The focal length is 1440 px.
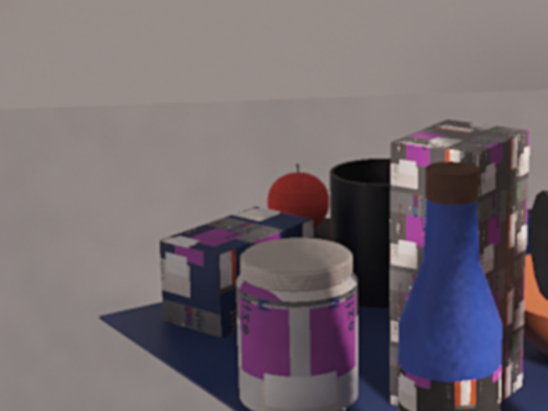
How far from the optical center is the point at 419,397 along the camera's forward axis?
0.815 meters

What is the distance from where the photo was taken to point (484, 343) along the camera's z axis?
804mm

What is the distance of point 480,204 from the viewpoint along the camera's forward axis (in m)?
0.976

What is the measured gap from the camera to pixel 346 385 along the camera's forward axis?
3.383 feet

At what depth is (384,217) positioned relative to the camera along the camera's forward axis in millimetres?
1224

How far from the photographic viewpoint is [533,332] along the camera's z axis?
3.532 feet

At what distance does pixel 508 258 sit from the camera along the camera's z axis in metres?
1.025
